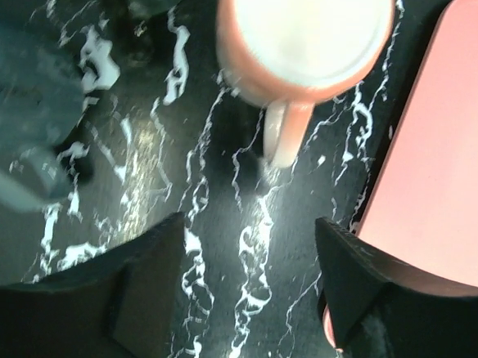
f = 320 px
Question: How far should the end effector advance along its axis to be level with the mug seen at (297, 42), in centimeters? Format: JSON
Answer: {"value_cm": 5.8}

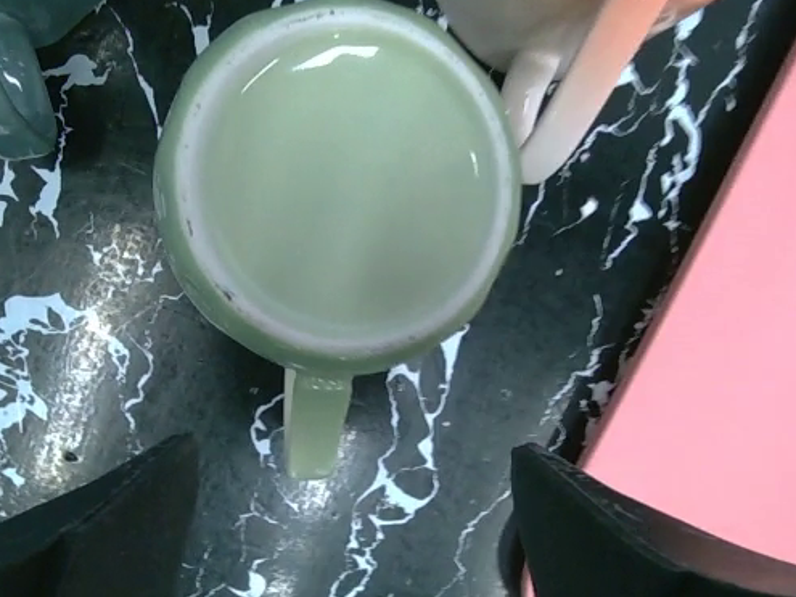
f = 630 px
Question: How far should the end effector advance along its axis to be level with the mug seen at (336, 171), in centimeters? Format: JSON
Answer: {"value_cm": 3.3}

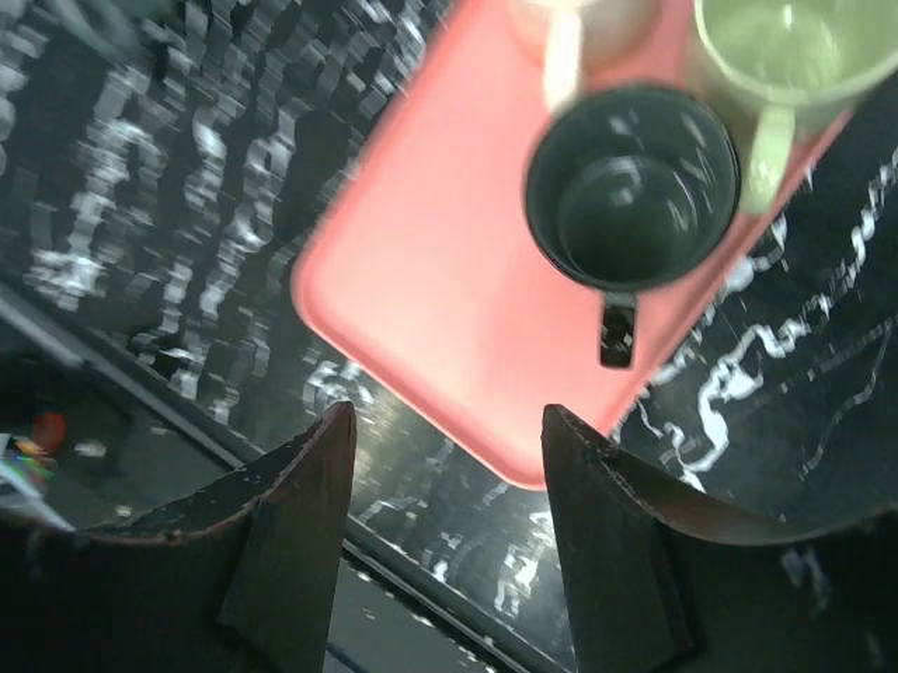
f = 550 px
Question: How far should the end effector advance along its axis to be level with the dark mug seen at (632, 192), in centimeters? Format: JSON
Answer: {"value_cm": 17.4}

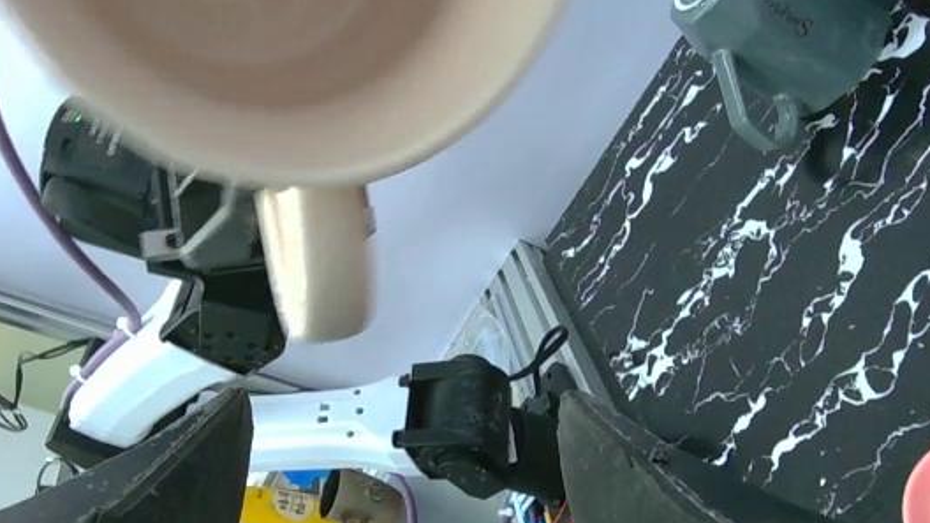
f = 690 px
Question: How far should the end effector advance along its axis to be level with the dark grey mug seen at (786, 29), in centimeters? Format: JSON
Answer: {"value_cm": 30.2}

